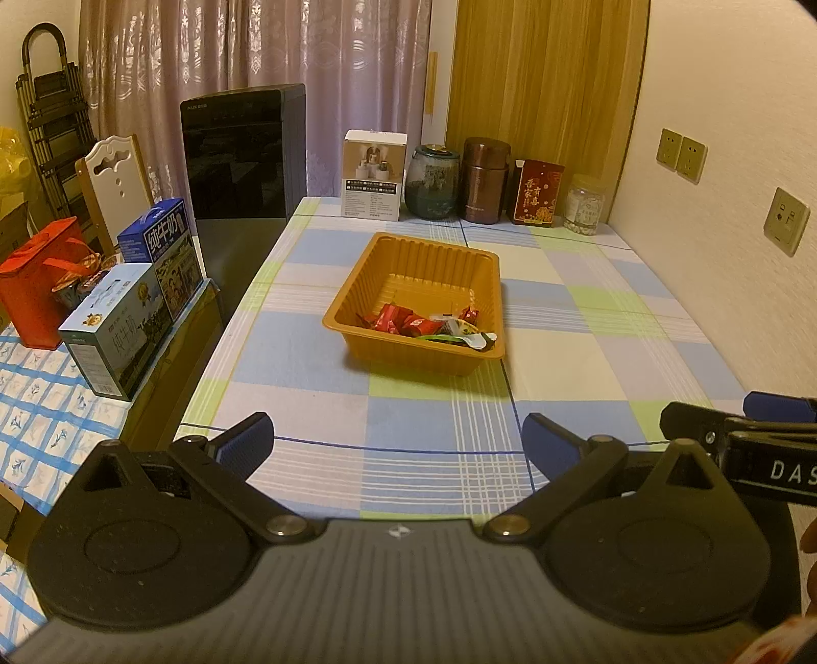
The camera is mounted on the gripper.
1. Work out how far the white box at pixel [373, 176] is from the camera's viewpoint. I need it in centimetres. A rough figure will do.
In this image, the depth of the white box at pixel [373, 176] is roughly 77 centimetres.
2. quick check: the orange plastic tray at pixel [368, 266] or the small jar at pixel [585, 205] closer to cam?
Out of the orange plastic tray at pixel [368, 266] and the small jar at pixel [585, 205], closest to the camera is the orange plastic tray.
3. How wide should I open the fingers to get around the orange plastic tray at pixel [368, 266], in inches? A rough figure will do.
The width of the orange plastic tray at pixel [368, 266] is 8 inches.
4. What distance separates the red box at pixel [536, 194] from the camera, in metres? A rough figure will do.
The camera sees the red box at pixel [536, 194] at a depth of 0.83 metres.
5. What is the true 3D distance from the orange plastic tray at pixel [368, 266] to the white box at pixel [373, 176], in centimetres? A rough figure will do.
The real-world distance between the orange plastic tray at pixel [368, 266] and the white box at pixel [373, 176] is approximately 31 centimetres.
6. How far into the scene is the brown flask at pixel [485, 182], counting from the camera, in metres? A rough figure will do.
The brown flask at pixel [485, 182] appears at a camera distance of 0.81 metres.
